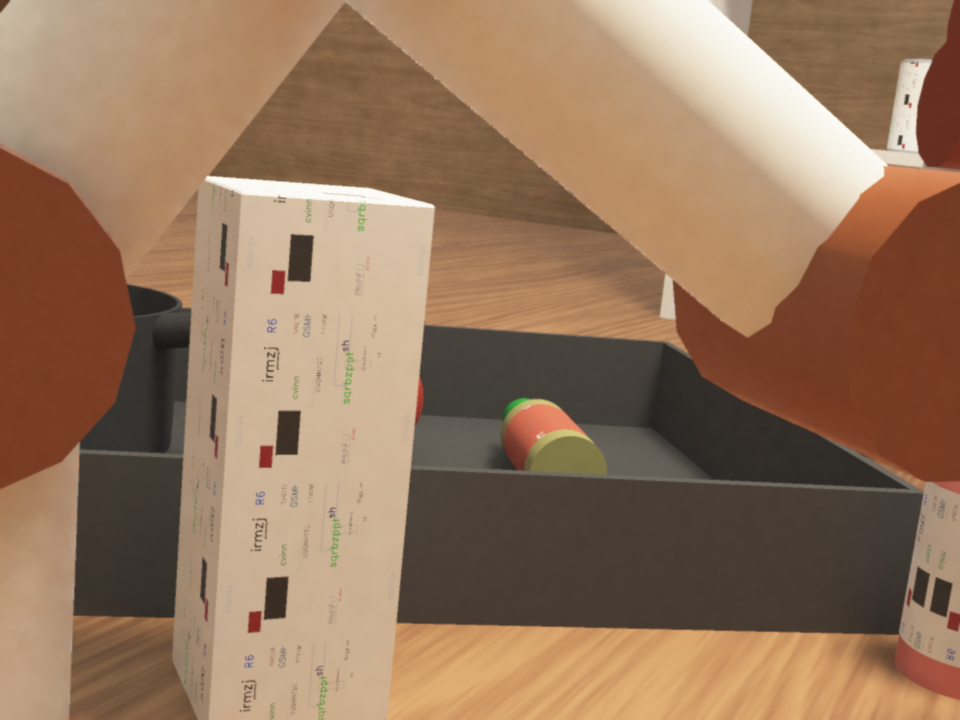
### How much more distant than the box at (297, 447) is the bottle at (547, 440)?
approx. 306 millimeters

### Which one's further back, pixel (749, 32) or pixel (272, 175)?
pixel (272, 175)

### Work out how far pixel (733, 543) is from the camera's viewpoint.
approx. 580 millimeters

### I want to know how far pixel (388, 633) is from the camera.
approx. 459 millimeters

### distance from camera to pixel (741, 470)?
approx. 803 millimeters

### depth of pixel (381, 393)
approx. 436 millimeters

